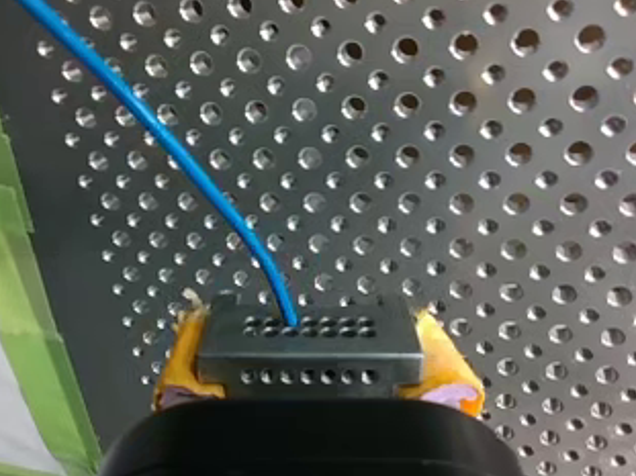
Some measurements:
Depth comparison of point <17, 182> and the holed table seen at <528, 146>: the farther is point <17, 182>.
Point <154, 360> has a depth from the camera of 0.331 meters.
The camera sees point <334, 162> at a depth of 0.250 meters.
